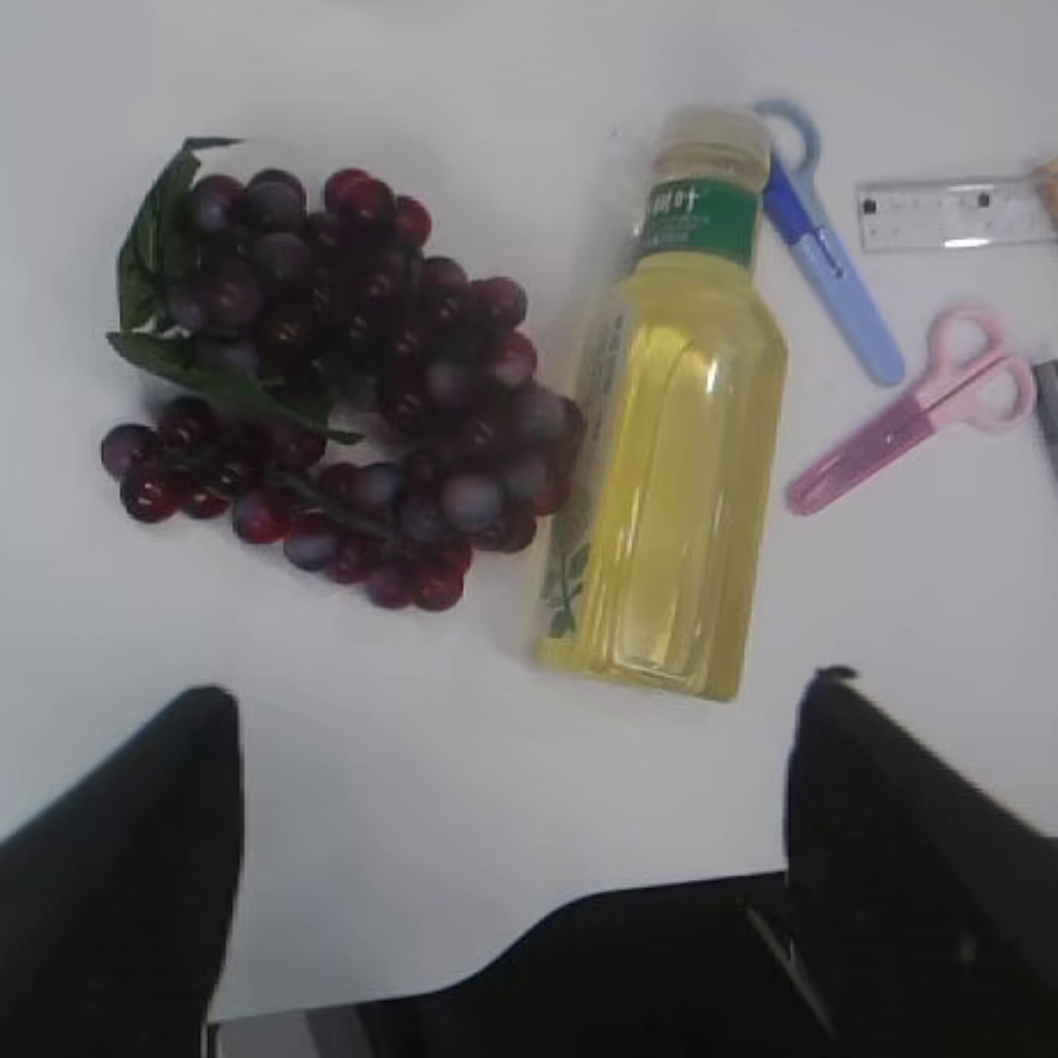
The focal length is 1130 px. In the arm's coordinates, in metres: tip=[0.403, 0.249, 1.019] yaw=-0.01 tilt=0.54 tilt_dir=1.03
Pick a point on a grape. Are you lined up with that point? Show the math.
Grape: at (130, 446)
Going straight down, the gripper lands at: (271, 630)
Gap right in the image ~ -0.047 m
Gap up in the image ~ 0.058 m
Image right, in the arm's axes = (cos(yaw), sin(yaw)) = (cos(-0.01), sin(-0.01)) = (1.000, -0.010)
Image up, in the arm's axes = (-sin(yaw), cos(yaw)) = (0.010, 1.000)
Move = gap right * image right + gap up * image up = -0.047 * (1.000, -0.010) + 0.058 * (0.010, 1.000) = (-0.046, 0.058) m
New position = tip + move = (0.403, 0.249) + (-0.046, 0.058) = (0.357, 0.307) m
Distance to move = sqrt((-0.046)**2 + 0.058**2) = 0.074 m
Lined up (within 0.02 m)? 0.074 >= 0.02, so no
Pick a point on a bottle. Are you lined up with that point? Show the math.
Bottle: at (658, 533)
Going straight down, the gripper lands at: (271, 630)
Gap right in the image ~ 0.113 m
Gap up in the image ~ 0.032 m
Image right, in the arm's axes = (cos(yaw), sin(yaw)) = (cos(-0.01), sin(-0.01)) = (1.000, -0.010)
Image up, in the arm's axes = (-sin(yaw), cos(yaw)) = (0.010, 1.000)
Move = gap right * image right + gap up * image up = 0.113 * (1.000, -0.010) + 0.032 * (0.010, 1.000) = (0.113, 0.031) m
New position = tip + move = (0.403, 0.249) + (0.113, 0.031) = (0.516, 0.280) m
Distance to move = sqrt(0.113**2 + 0.031**2) = 0.117 m
Lined up (within 0.02 m)? 0.117 >= 0.02, so no
